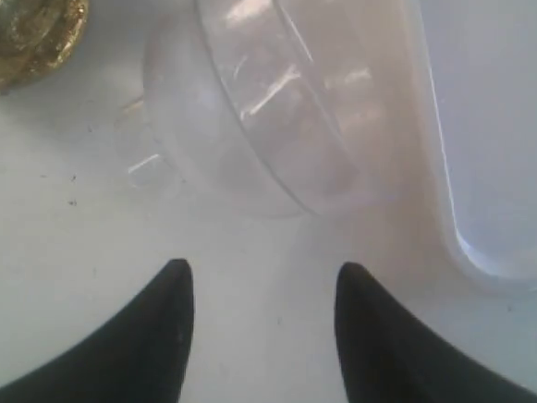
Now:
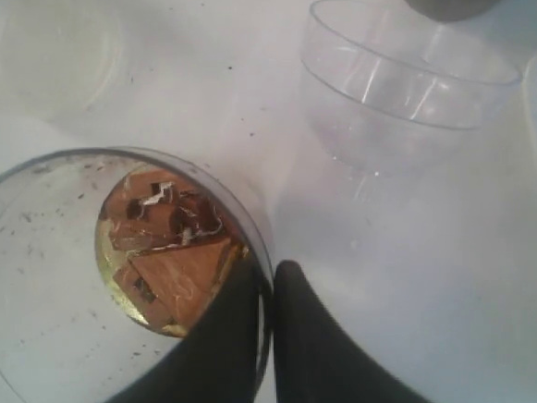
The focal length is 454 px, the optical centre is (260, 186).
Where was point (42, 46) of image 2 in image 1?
out of view
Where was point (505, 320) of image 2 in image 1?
[343, 173]
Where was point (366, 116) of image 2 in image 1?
out of view
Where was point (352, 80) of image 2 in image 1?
out of view
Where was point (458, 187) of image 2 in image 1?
[305, 5]
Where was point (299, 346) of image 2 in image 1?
on the gripper
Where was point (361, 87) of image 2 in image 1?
out of view
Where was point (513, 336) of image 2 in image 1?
[350, 194]
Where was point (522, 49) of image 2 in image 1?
out of view
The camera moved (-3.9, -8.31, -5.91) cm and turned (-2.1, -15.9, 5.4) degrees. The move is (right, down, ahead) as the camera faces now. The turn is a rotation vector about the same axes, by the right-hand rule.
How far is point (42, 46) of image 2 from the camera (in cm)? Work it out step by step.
Match in image 1: out of view, so can't triangulate
Estimated depth ≈ 27.9 cm
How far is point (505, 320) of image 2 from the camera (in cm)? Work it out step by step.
Match in image 1: (343, 173)
Lens distortion: small
With the camera's turn undone = (343, 173) rotated by (2.1, 15.9, -5.4) degrees = (481, 139)
Parallax in y = 139 - 320 = -181 px
Pixels from centre = 139 - 186 = -47 px
Depth = (focal length · move down - pixels from centre · move ahead) / parallax = (454 · (-8.31) - (-47) · (-5.91)) / (-181) = (-3772.74 - 277.77) / (-181) = -4050.51 / (-181) = 22.4 cm
